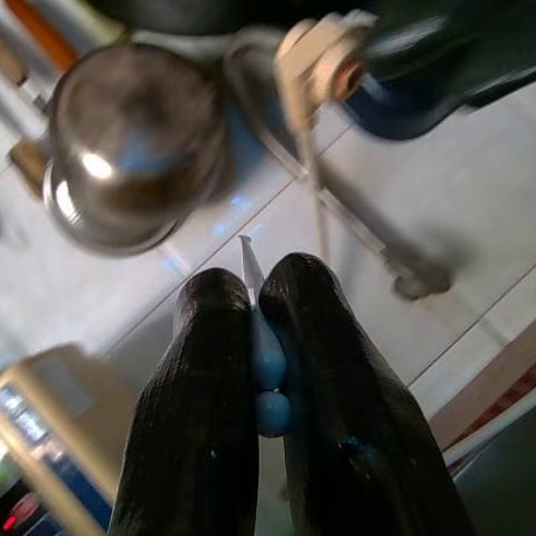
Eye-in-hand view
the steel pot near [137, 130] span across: 6.4 inches
